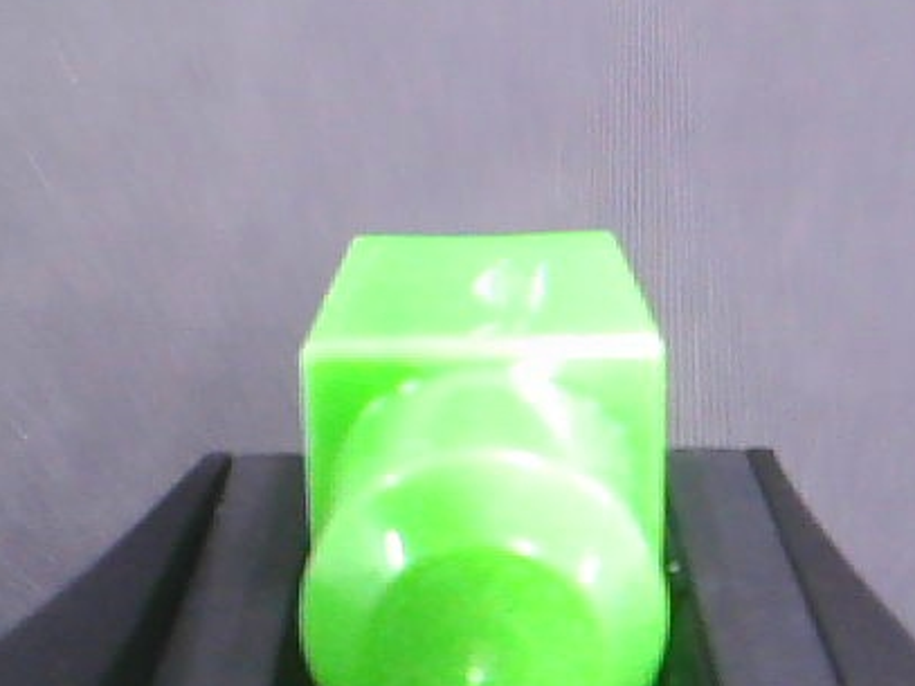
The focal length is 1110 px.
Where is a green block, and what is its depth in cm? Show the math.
Pixel: (486, 612)
Edges: (311, 515), (662, 515)
Span in the image = 662 - 311 = 351 px
Physical span ~ 2.9 cm
Depth = focal length * physical span / span in the image = 1110 * 2.9 / 351 = 9.2 cm
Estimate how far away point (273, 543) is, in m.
0.098
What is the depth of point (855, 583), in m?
0.092
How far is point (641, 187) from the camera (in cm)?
35.7
